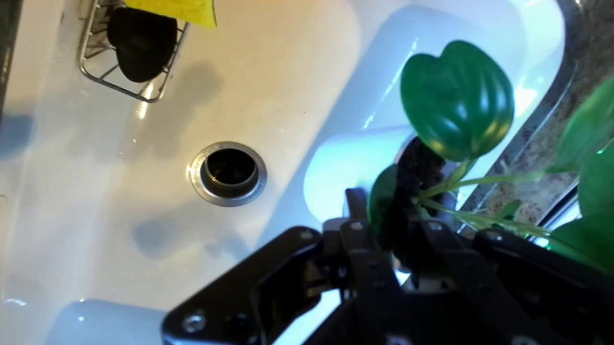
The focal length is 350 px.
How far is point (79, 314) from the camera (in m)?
0.58
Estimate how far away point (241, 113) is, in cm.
50.3
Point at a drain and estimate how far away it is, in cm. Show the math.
Location: (227, 169)
Endpoints: (190, 174), (265, 174)
Span in pixels = 265 − 190 = 75 px
Actual span ≈ 11.4 cm
Depth = focal length × actual span ÷ span in pixels = 350 × 11.4 ÷ 75 = 53.2 cm
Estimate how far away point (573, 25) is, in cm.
29.1
